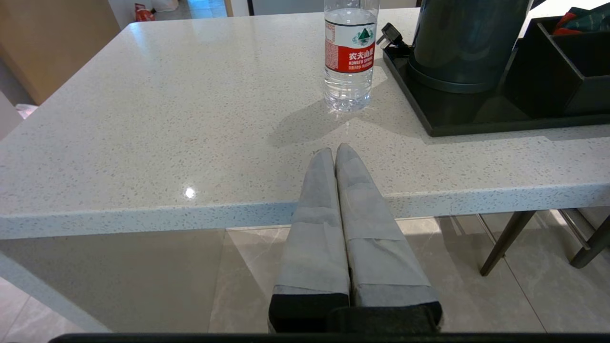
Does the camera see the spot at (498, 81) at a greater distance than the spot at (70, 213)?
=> Yes
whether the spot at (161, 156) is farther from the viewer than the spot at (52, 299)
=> No
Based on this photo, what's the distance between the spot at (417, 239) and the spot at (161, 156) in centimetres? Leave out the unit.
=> 115.9
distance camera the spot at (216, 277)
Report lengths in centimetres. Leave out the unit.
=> 119.8
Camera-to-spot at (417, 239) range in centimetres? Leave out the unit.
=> 130.4
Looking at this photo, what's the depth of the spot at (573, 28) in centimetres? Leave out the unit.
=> 40.0
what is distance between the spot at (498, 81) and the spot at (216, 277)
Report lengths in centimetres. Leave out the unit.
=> 110.9
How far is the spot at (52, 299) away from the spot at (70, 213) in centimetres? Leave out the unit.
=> 22.1
